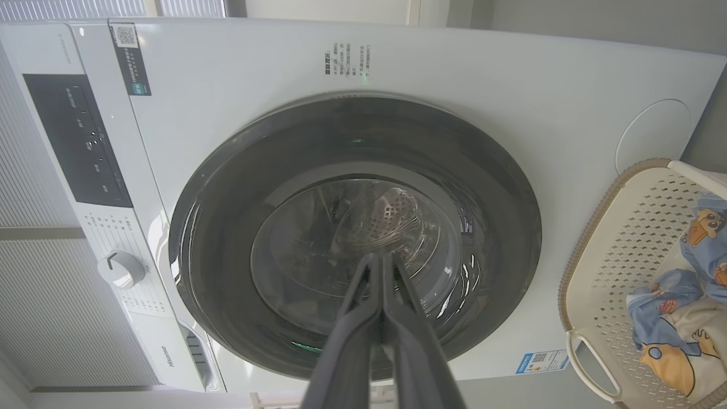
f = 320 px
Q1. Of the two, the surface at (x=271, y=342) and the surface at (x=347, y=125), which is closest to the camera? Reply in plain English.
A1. The surface at (x=347, y=125) is closer to the camera.

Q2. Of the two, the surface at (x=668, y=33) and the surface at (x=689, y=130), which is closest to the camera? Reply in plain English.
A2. The surface at (x=689, y=130) is closer to the camera.

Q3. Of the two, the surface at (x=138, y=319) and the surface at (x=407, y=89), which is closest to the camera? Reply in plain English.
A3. The surface at (x=407, y=89) is closer to the camera.

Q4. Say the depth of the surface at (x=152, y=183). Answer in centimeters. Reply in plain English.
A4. Close to 39.3 cm.

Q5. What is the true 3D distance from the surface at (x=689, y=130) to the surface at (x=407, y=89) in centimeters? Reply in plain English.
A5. 38.1 cm

